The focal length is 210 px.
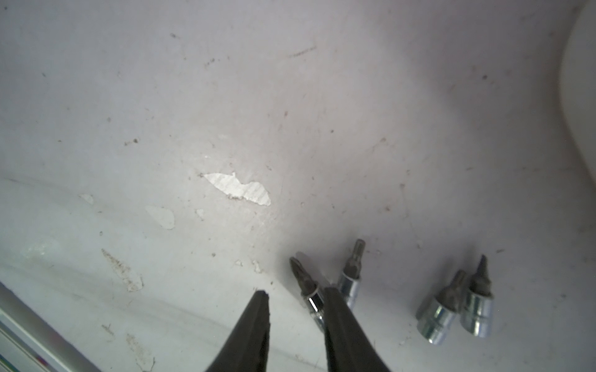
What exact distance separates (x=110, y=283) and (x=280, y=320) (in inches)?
4.22

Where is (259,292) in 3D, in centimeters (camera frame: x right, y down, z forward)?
(-1.5, 4.5, 9.1)

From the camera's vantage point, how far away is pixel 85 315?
13.8 cm

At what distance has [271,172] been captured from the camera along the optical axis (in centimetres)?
10.0

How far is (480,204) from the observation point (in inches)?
3.57

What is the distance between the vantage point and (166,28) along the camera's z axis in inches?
3.68

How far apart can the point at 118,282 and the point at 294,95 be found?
0.147 meters

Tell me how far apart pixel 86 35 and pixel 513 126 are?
0.193 m

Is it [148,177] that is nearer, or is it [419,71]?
[419,71]

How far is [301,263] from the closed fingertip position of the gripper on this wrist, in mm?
17

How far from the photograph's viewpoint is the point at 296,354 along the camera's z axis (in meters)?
0.121

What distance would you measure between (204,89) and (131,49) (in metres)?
0.039

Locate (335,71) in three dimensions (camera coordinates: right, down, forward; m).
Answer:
(0.017, -0.043, 0.088)

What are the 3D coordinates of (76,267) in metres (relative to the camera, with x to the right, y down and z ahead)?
(-0.136, 0.050, 0.130)

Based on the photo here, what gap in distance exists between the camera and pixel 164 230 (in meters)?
0.116

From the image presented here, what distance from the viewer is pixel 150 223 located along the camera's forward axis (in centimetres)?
11.6

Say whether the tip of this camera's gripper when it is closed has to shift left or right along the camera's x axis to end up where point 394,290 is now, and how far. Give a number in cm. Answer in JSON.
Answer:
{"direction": "right", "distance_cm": 5.0}

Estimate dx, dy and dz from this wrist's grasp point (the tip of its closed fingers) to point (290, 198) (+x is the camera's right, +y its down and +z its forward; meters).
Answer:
(-0.002, -0.043, 0.007)

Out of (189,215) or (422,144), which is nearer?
(422,144)

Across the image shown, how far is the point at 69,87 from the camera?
0.106 metres

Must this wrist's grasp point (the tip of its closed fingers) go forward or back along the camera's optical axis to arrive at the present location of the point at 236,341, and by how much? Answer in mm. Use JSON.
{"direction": "back", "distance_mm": 29}

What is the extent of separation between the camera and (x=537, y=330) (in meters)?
0.099

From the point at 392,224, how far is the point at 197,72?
111 mm

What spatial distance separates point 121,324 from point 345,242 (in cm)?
15.2

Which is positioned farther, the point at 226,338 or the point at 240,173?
the point at 226,338
